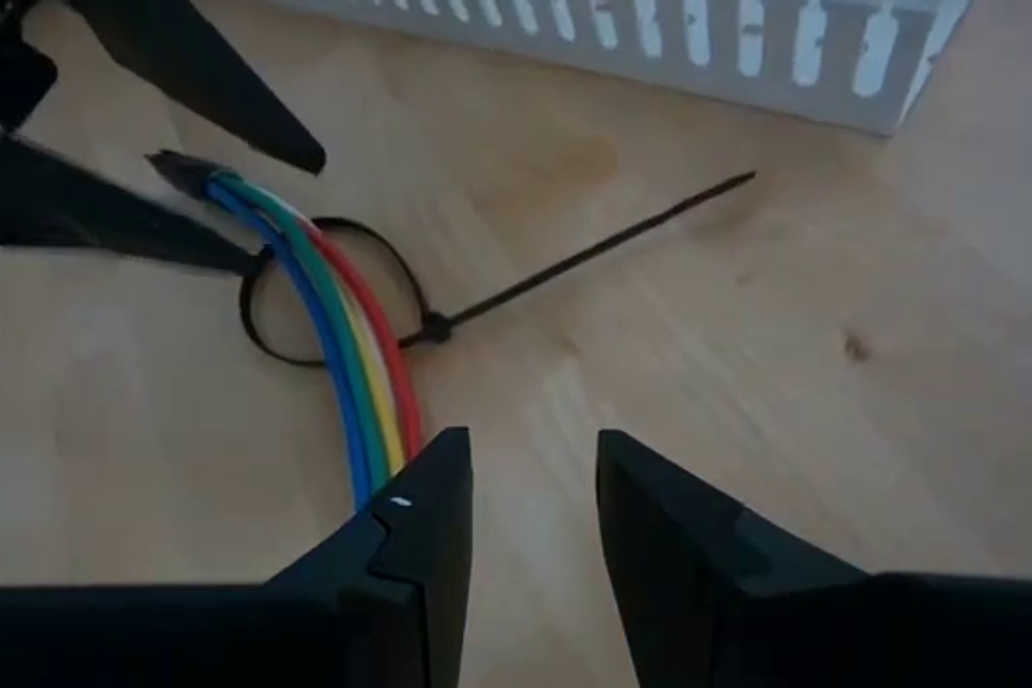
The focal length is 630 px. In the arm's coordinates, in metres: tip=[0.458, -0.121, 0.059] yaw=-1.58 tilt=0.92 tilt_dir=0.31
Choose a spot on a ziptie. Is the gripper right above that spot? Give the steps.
Ziptie: pixel (423, 329)
Where the gripper would land: (593, 520)
Offset right in the picture: about -0.043 m
Offset up in the picture: about 0.059 m
Picture right, in the arm's axes = (cos(yaw), sin(yaw)) = (cos(-1.58), sin(-1.58)) = (-0.009, -1.000)
Picture up, in the arm's axes = (-sin(yaw), cos(yaw)) = (1.000, -0.009)
Move = offset right * picture right + offset up * picture up = -0.043 * (-0.009, -1.000) + 0.059 * (1.000, -0.009) = (0.059, 0.042) m
Goal = tip + move = (0.458, -0.121) + (0.059, 0.042) = (0.517, -0.079) m
Distance to move = sqrt(0.059^2 + 0.042^2) = 0.072 m
Lined up (within 0.02 m)? 0.072 >= 0.02, so no
